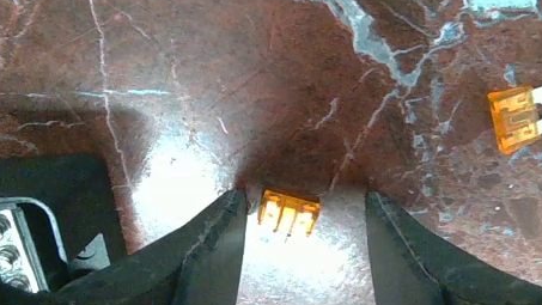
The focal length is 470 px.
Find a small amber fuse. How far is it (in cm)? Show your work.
Pixel: (518, 127)
Endpoints: (520, 86), (532, 143)
Apparent size = sqrt((532 - 520)**2 + (143 - 86)**2) = 58 px
True size ~ 1.8 cm
Depth = focal length * true size / apparent size = 470 * 1.8 / 58 = 14.6 cm
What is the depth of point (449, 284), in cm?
7.6
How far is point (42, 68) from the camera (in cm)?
13.9
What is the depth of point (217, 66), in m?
0.137
